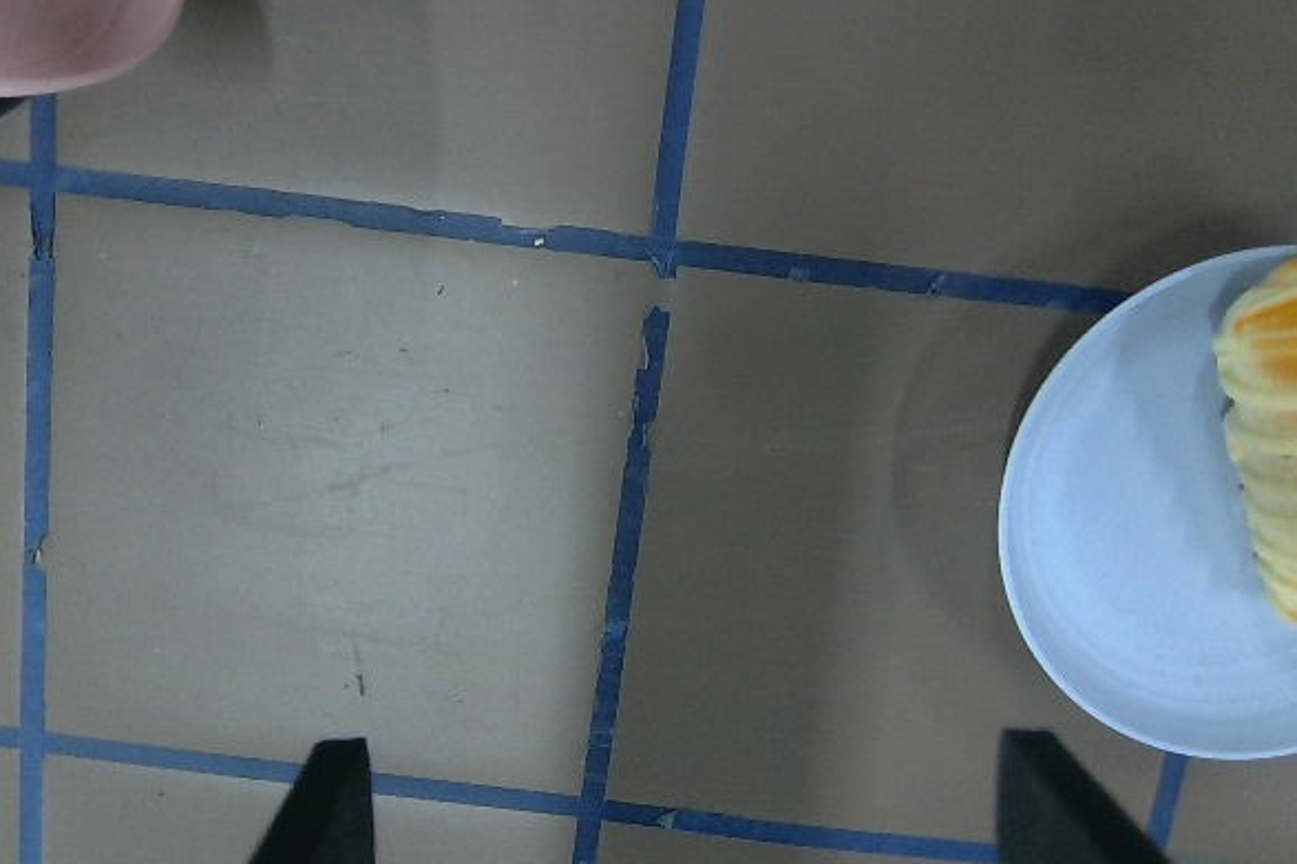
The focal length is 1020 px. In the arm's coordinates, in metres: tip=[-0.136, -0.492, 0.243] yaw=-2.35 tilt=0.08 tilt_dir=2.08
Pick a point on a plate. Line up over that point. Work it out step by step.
Plate: at (1143, 608)
Going straight down, the gripper lands at: (642, 418)
Offset right in the picture ≈ 0.203 m
Offset up in the picture ≈ -0.079 m
Picture right, in the arm's axes = (cos(yaw), sin(yaw)) = (cos(-2.35), sin(-2.35)) = (-0.703, -0.711)
Picture up, in the arm's axes = (-sin(yaw), cos(yaw)) = (0.711, -0.703)
Move = offset right × picture right + offset up × picture up = 0.203 × (-0.703, -0.711) + (-0.079) × (0.711, -0.703) = (-0.199, -0.089) m
Goal = tip + move = (-0.136, -0.492) + (-0.199, -0.089) = (-0.335, -0.581) m
Distance to move = √((-0.199)² + (-0.089)²) = 0.218 m
Lined up before the move (within 0.02 m)? 0.218 ≥ 0.02, so no
